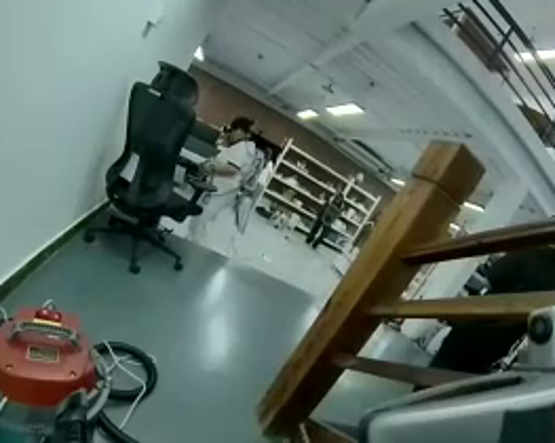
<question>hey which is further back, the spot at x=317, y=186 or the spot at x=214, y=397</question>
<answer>spot at x=317, y=186</answer>
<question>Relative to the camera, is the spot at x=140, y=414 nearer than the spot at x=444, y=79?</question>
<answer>Yes</answer>
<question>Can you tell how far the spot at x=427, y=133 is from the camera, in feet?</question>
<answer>14.7</answer>
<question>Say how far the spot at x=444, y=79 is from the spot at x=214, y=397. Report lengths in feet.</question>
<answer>10.4</answer>
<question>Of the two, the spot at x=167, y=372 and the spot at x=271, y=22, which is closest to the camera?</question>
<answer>spot at x=167, y=372</answer>
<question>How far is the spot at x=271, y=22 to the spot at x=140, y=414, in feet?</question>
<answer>14.6</answer>
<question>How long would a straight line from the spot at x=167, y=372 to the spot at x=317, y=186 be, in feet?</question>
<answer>14.6</answer>
